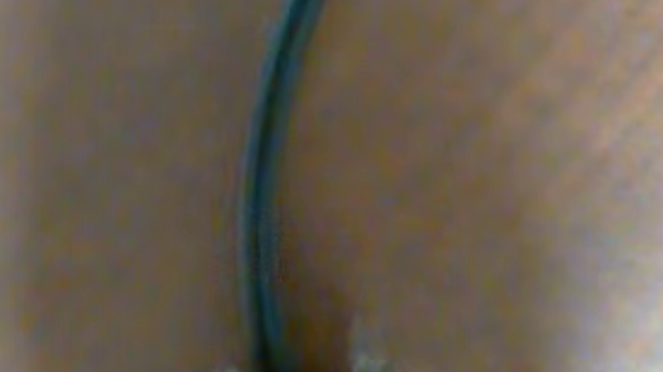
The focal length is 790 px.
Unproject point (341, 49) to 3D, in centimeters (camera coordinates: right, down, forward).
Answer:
(0.1, -1.7, 9.6)

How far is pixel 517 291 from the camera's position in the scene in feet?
0.32

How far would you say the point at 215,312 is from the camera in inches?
3.87

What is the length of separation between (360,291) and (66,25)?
0.05 meters

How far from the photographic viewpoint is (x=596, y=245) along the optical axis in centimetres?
9.5

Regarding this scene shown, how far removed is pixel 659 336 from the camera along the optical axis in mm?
95

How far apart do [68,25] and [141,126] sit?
0.02m

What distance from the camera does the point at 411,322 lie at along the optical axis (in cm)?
9.7

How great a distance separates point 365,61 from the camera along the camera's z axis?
3.78 inches

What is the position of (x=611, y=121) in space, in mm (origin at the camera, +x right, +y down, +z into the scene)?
(33, -8, 95)

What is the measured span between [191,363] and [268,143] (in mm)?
30

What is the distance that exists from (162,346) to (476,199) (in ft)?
0.14

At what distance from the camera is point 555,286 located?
3.77 inches

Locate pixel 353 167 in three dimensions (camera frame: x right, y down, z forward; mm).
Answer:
(2, -2, 97)

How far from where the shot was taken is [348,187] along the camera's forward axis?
0.317 feet

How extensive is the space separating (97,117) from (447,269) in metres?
0.05

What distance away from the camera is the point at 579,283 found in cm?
9.5
